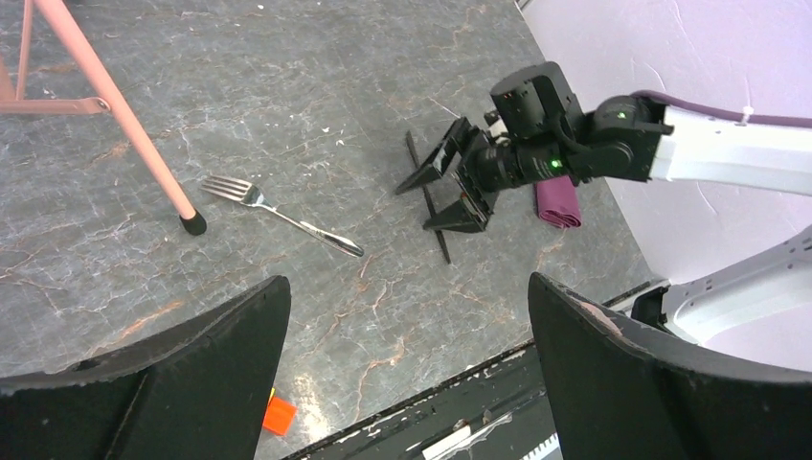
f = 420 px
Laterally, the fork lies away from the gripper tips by 190 millimetres left.
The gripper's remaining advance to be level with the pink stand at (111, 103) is 172 millimetres.
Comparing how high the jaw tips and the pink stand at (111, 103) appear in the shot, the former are lower.
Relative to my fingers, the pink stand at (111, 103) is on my left.
